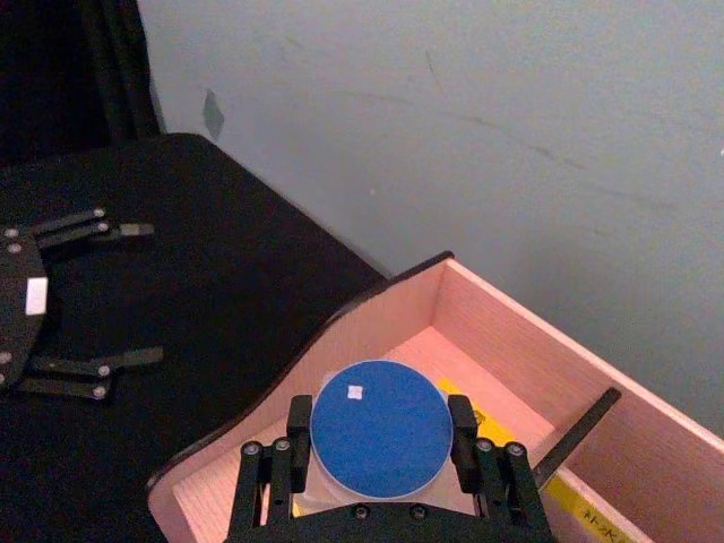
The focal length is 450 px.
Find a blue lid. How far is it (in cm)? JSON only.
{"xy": [380, 417], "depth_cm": 14.8}
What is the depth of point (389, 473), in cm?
13.8
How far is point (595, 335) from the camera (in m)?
0.308
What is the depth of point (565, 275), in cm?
30.8
